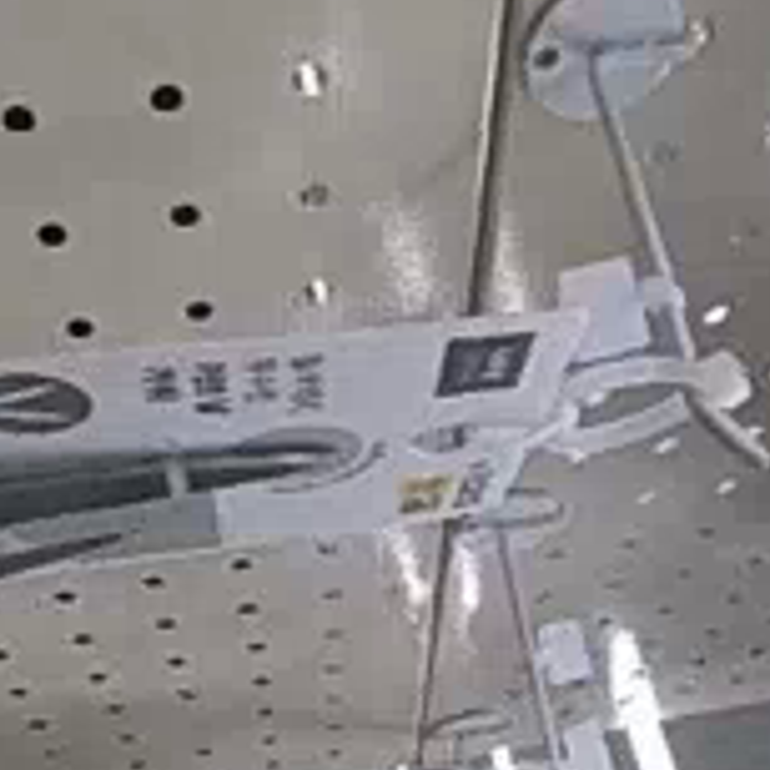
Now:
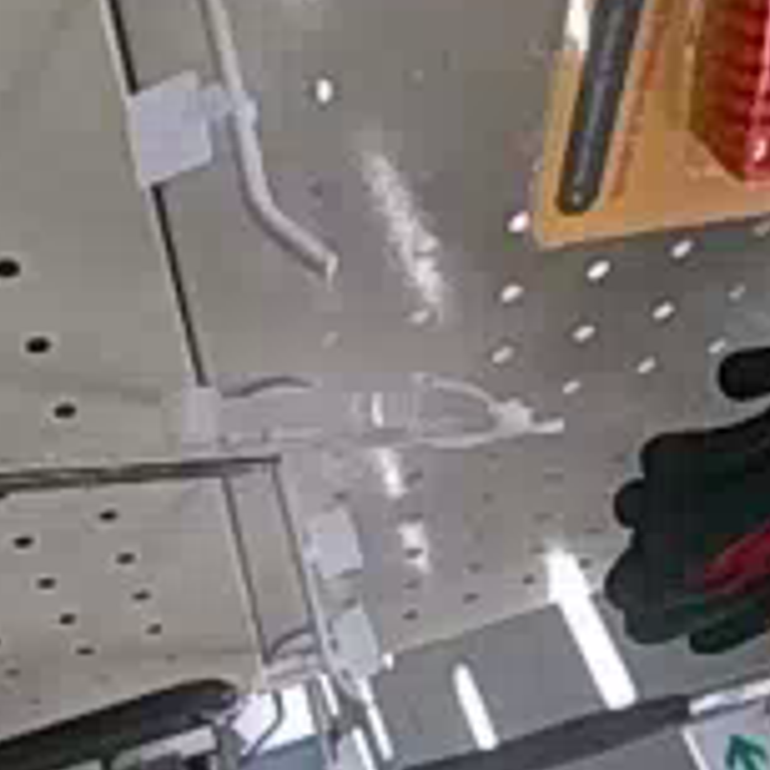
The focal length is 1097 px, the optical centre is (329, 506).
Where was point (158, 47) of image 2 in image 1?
[517, 198]
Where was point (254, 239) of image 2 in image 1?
hidden
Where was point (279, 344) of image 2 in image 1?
[531, 458]
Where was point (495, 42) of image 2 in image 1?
out of view
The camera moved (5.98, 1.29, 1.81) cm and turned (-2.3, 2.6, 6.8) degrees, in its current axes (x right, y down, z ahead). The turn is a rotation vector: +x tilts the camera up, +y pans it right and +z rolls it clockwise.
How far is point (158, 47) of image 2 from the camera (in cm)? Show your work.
Match in image 1: (517, 198)
Lens distortion: small
With the camera's turn undone = (517, 198) rotated by (2.3, -2.6, -6.8) degrees = (428, 135)
Parallax in x = 428 - 158 = 270 px
Pixels from centre = 428 - 329 = 99 px
Depth = (focal length * move right - pixels from centre * move ahead) / parallax = (1097 * 5.98 - 99 * 1.81) / 270 = (6560.06 - 179.19) / 270 = 6380.87 / 270 = 23.6 cm
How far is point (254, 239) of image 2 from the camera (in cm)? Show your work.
Match in image 1: hidden, so can't triangulate
Depth: about 28.7 cm
